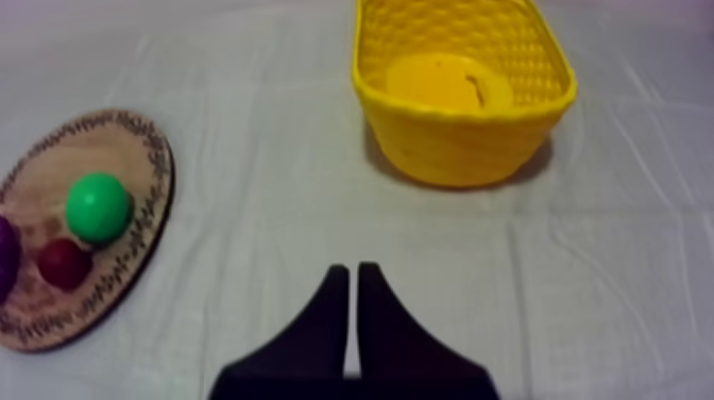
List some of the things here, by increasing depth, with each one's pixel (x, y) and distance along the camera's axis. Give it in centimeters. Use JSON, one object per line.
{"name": "red ball", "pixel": [61, 263], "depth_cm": 28.6}
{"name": "round wooden board", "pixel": [35, 316], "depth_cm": 29.0}
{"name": "green ball", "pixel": [98, 206], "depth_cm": 31.0}
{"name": "yellow basket", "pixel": [453, 93], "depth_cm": 42.8}

